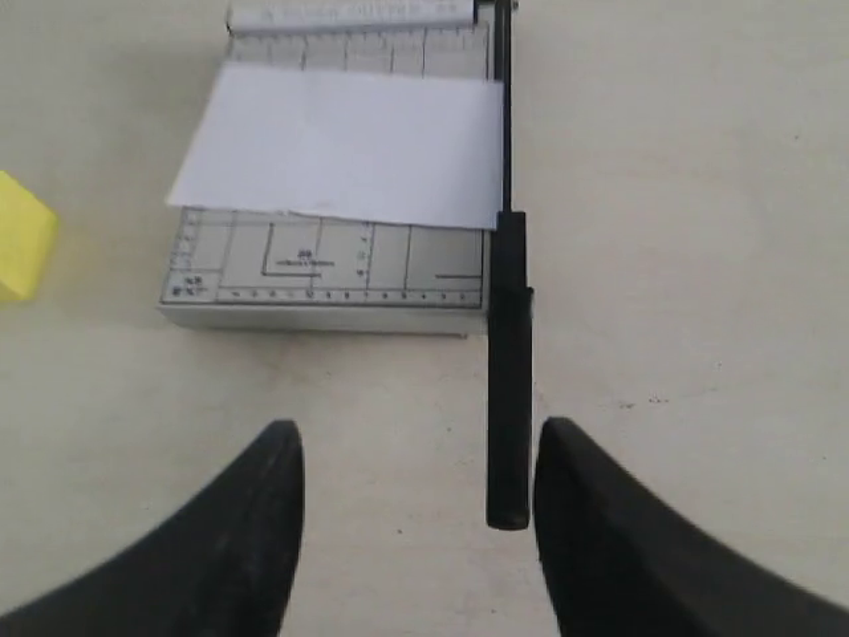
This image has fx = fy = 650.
Under 80 centimeters from my fingertips to the cube at pixel (28, 222)?
Answer: Yes
Specify the displacement of the fingertips to the paper at pixel (390, 149), resolved along the gripper's left-right, up-down and forward-back axes. Use centimeters.
Answer: left 1.4 / up 1.7 / forward 28.3
